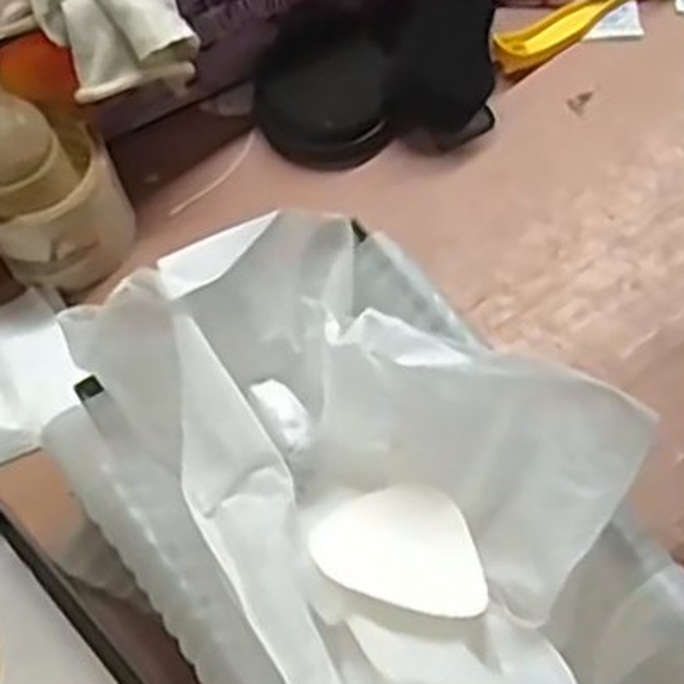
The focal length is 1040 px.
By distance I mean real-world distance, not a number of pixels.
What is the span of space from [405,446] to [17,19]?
12.55 inches

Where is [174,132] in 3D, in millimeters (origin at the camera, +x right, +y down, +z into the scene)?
(-114, -144, 711)

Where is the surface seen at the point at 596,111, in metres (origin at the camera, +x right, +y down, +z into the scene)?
(0.173, -0.157, 0.694)

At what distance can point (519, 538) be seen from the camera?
48.5cm

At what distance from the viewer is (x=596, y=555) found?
0.497 metres

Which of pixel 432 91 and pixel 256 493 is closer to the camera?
pixel 256 493

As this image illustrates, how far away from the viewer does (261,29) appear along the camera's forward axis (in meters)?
0.681

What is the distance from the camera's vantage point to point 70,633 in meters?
0.575

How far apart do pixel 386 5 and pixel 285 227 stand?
0.245 metres

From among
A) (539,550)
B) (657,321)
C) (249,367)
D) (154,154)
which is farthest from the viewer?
(154,154)

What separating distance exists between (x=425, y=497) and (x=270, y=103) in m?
0.298

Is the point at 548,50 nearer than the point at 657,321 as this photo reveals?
No

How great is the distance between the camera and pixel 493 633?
19.29 inches

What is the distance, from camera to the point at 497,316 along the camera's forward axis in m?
0.643

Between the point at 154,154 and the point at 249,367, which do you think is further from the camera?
the point at 154,154

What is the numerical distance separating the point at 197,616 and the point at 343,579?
68 mm

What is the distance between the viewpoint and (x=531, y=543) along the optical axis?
1.574ft

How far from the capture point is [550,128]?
27.34 inches

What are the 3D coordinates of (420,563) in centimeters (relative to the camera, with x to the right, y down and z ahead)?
(3.8, 10.6, 50.2)

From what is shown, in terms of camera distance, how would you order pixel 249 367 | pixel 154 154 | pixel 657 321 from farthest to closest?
pixel 154 154 → pixel 657 321 → pixel 249 367

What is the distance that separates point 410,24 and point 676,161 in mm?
198

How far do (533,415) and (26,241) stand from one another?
318mm

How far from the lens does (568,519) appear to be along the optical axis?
0.468m
